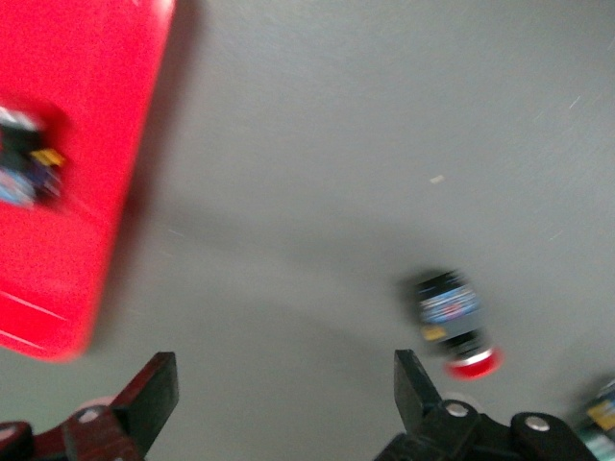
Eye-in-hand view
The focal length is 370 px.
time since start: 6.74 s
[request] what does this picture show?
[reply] a blurry view past a gripper's dark fingers of a grey surface with a red tray and a few small dark labelled items.
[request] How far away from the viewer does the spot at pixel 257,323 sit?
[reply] Close to 320 millimetres.
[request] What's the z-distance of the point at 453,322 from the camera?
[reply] Roughly 276 millimetres.
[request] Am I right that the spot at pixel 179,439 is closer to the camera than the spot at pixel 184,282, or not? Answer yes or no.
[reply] no
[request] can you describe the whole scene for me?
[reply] a dark two-fingered gripper reaches in from the bottom over a plain grey surface. there's a red tray on the left with a small dark labelled item on it, and more small dark items with blue and yellow markings lie on the right. the picture is a bit blurry.
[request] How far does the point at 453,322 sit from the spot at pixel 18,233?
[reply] Somewhere around 361 millimetres.
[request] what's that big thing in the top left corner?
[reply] a red tray
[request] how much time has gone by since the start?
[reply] 6.74 s
